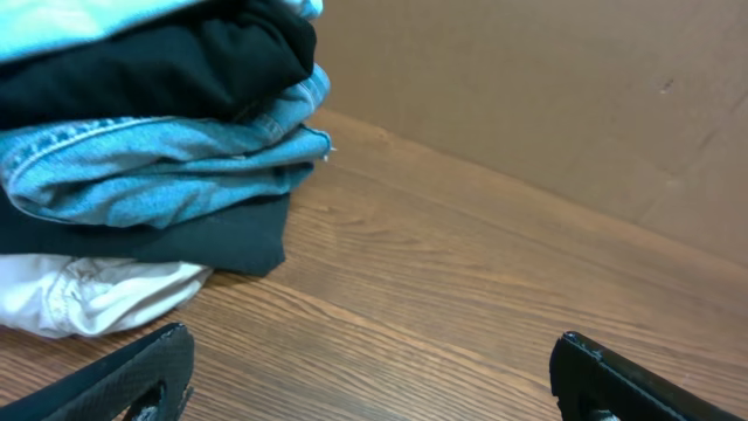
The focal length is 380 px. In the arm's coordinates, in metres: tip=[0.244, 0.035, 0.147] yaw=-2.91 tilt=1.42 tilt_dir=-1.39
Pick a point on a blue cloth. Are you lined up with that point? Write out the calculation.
Blue cloth: pixel (125, 171)
Spot straight below the gripper: below the picture
Offset right in the picture ~ -0.123 m
Offset up in the picture ~ 0.120 m
Picture right, in the arm's axes = (cos(yaw), sin(yaw)) = (cos(-2.91), sin(-2.91)) = (-0.973, -0.230)
Picture up, in the arm's axes = (-sin(yaw), cos(yaw)) = (0.230, -0.973)
Move = offset right * picture right + offset up * picture up = -0.123 * (-0.973, -0.230) + 0.120 * (0.230, -0.973) = (0.147, -0.088) m
Goal = tip + move = (0.244, 0.035) + (0.147, -0.088) = (0.391, -0.053) m
Distance to move = sqrt(0.147**2 + (-0.088)**2) = 0.171 m
Lined up (within 0.02 m)? 0.171 >= 0.02, so no
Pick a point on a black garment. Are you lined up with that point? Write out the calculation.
Black garment: pixel (214, 57)
Spot straight below the gripper: below the picture
Offset right in the picture ~ -0.094 m
Offset up in the picture ~ 0.163 m
Picture right, in the arm's axes = (cos(yaw), sin(yaw)) = (cos(-2.91), sin(-2.91)) = (-0.973, -0.230)
Picture up, in the arm's axes = (-sin(yaw), cos(yaw)) = (0.230, -0.973)
Move = offset right * picture right + offset up * picture up = -0.094 * (-0.973, -0.230) + 0.163 * (0.230, -0.973) = (0.129, -0.137) m
Goal = tip + move = (0.244, 0.035) + (0.129, -0.137) = (0.373, -0.102) m
Distance to move = sqrt(0.129**2 + (-0.137)**2) = 0.188 m
Lined up (within 0.02 m)? 0.188 >= 0.02, so no
